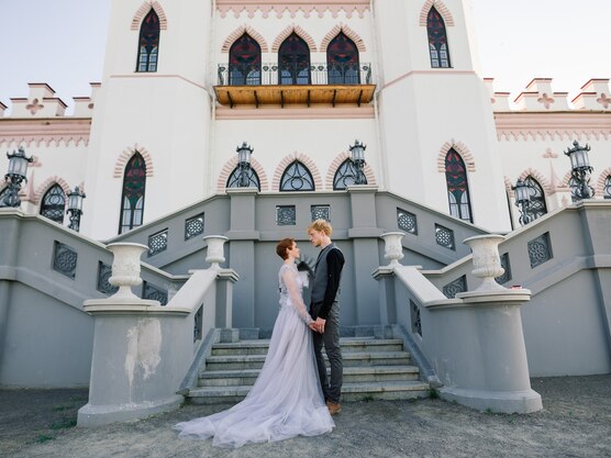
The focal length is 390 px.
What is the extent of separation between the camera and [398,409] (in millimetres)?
4631

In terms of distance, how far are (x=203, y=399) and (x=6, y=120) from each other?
15.6m

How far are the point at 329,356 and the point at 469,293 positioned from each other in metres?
1.92

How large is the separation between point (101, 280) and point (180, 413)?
144 inches

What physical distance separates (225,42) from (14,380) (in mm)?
13021

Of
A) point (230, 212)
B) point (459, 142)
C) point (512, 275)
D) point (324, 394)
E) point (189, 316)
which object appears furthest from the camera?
point (459, 142)

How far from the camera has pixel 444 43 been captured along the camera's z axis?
1451 centimetres

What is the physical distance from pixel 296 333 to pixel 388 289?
3.01 meters

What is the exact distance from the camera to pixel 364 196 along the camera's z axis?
28.5 feet

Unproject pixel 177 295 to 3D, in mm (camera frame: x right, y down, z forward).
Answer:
(-1870, 981, 5731)

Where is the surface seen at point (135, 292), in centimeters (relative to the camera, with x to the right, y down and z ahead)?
(-319, 120, 739)

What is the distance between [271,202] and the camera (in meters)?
8.80

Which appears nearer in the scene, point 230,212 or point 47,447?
point 47,447

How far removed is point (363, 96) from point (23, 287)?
11.7 m

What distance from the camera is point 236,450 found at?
3.42 meters

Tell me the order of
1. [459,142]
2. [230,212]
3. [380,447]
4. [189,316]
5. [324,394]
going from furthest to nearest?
1. [459,142]
2. [230,212]
3. [189,316]
4. [324,394]
5. [380,447]

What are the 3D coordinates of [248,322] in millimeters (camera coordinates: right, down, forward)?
(-1130, 1869, 7822)

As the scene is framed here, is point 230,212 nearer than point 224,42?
Yes

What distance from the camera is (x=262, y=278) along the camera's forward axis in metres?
8.38

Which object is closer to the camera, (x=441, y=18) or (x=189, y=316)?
(x=189, y=316)

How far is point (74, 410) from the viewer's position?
5182 millimetres

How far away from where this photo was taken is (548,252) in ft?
24.1

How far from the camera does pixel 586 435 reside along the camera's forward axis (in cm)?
360
